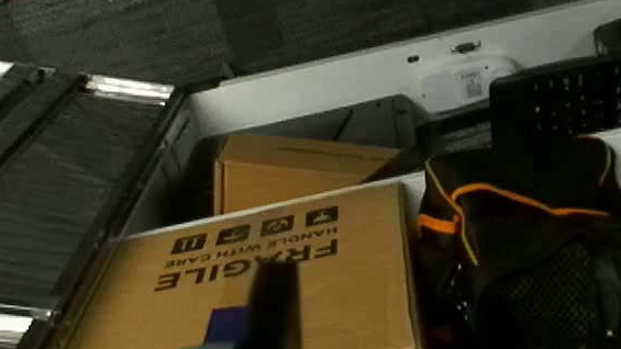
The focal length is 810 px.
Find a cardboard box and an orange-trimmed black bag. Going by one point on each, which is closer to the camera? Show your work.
Cardboard box: pixel (273, 169), depth ≈ 94.7 cm
Orange-trimmed black bag: pixel (555, 268), depth ≈ 68.0 cm
Comparison: 68.0 < 94.7
Answer: orange-trimmed black bag
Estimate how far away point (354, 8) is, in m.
1.306
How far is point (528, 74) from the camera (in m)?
1.003
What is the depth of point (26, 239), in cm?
80.8
